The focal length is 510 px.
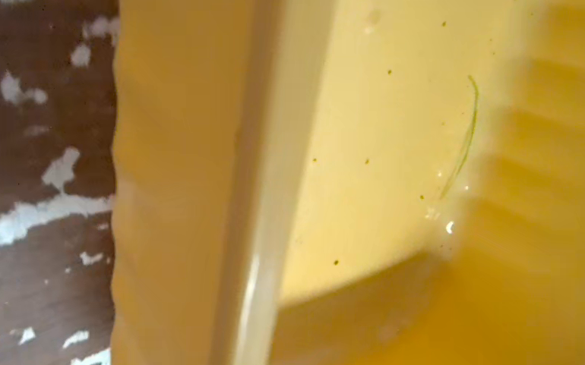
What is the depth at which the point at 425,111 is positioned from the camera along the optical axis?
0.577 ft

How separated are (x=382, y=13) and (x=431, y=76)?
0.106 ft

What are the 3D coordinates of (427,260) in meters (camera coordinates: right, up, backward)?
(0.050, -0.030, -0.212)

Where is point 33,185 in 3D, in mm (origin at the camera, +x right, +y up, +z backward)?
(-58, 0, -106)

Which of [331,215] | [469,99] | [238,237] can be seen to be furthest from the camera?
[469,99]

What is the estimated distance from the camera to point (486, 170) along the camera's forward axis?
20.6 cm

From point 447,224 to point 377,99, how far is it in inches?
2.97

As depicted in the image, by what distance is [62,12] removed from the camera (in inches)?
3.83

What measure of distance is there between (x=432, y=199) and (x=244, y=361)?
0.152 meters

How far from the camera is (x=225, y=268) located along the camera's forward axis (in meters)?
0.062

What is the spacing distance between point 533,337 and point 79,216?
0.165 m

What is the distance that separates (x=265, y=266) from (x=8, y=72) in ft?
0.228

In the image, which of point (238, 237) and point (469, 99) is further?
point (469, 99)

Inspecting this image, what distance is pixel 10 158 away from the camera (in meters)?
0.101

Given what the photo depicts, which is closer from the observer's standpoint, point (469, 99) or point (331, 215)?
point (331, 215)

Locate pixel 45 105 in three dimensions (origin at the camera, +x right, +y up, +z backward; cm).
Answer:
(-5.2, 1.5, -10.2)

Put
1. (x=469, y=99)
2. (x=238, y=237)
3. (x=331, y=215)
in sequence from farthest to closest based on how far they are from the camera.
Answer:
(x=469, y=99) → (x=331, y=215) → (x=238, y=237)

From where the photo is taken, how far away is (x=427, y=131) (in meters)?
0.181

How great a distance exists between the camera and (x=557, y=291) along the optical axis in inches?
7.64

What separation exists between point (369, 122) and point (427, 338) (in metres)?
0.092

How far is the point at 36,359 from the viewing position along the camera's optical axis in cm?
12.5

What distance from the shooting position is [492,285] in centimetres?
20.6
